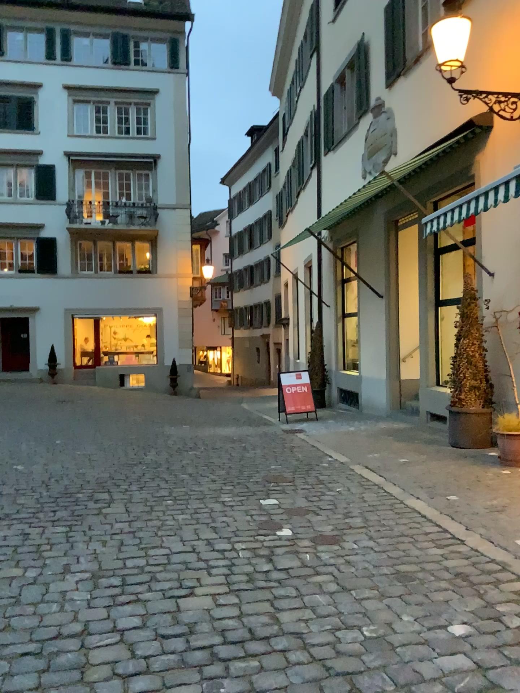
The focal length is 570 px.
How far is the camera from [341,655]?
2459mm

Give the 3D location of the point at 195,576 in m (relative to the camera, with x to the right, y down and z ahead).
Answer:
(-0.36, 1.35, 3.27)

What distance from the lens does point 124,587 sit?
3.11 meters

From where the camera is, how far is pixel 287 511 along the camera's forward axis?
457 centimetres

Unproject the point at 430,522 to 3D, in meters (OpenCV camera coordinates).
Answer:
(1.26, 1.35, 4.23)

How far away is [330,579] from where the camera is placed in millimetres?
3244

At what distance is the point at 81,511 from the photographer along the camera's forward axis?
4469 millimetres

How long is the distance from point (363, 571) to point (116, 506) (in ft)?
7.09

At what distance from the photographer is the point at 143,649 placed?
8.18 feet

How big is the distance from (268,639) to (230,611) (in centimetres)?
31

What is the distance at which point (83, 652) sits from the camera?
8.08 feet

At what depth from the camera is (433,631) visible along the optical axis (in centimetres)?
266

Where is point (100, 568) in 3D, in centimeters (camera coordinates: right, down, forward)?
(-93, 135, 337)

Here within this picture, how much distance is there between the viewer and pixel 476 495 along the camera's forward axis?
15.9ft
